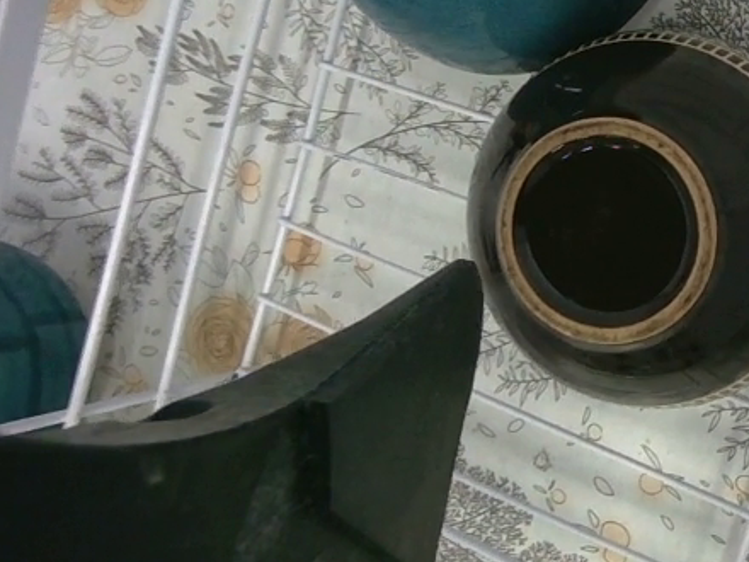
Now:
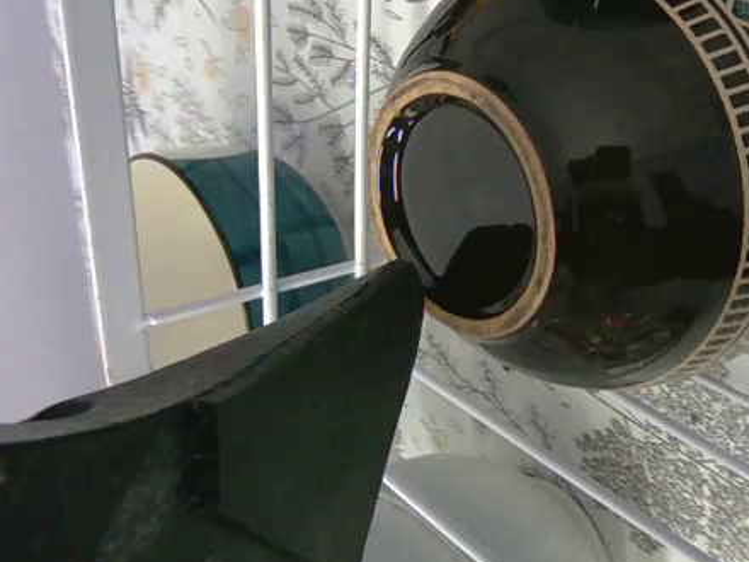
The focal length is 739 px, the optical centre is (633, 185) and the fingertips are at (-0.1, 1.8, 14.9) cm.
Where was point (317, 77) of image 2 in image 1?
[88, 178]
